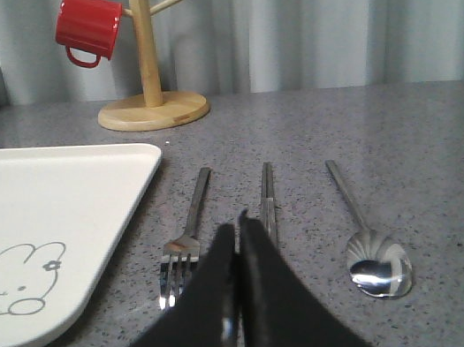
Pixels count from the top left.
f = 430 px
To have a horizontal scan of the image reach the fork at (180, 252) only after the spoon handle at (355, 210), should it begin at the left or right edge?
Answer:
Right
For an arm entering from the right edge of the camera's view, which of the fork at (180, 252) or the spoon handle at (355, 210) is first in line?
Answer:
The spoon handle
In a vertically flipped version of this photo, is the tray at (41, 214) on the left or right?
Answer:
Left
